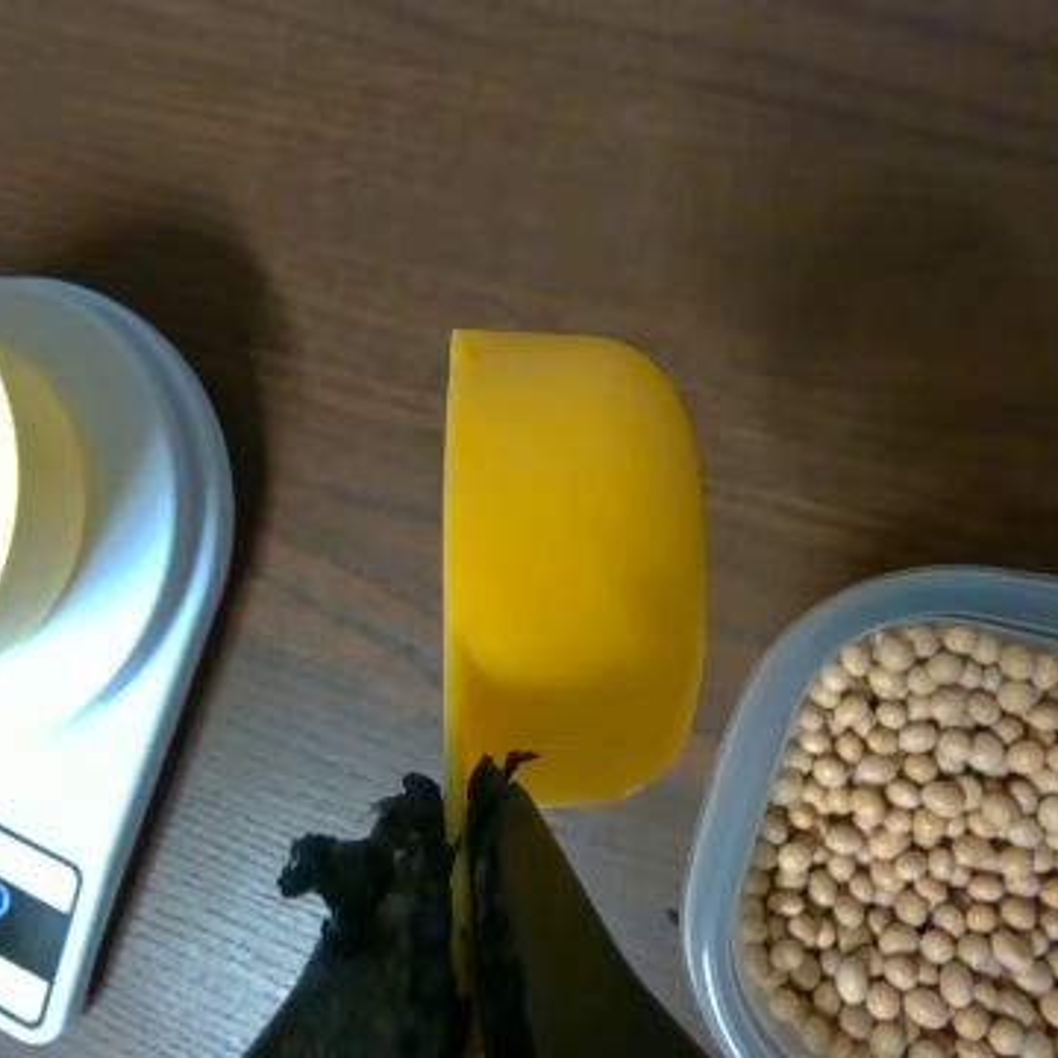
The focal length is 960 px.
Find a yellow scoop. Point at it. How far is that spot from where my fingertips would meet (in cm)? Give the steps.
Where the fingertips would meet: at (426, 874), depth ≈ 9.5 cm
Yellow scoop: at (571, 465), depth ≈ 11.0 cm
Forward = object depth − fingertip depth = 11.0 − 9.5 = 1.5 cm
Right of the fingertips ≈ 1.7 cm
Down from the fingertips ≈ -4.2 cm
Straight-line distance = √(forward² + right² + down²) = √(1.5² + 1.7² + (-4.2)²) = 4.8 cm
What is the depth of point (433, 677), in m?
0.281
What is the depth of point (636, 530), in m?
0.109
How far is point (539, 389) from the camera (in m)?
0.114
